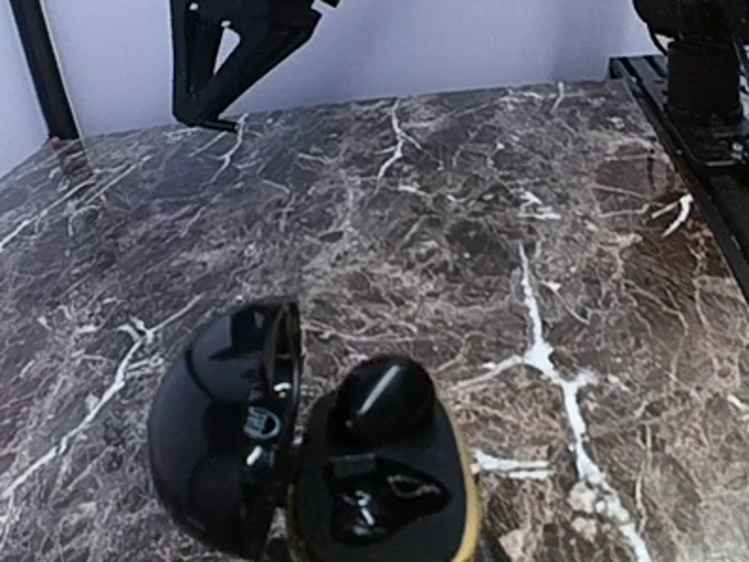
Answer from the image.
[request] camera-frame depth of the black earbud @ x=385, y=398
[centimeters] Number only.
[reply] 8.6
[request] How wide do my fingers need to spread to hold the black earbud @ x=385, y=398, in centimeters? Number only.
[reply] 1.4
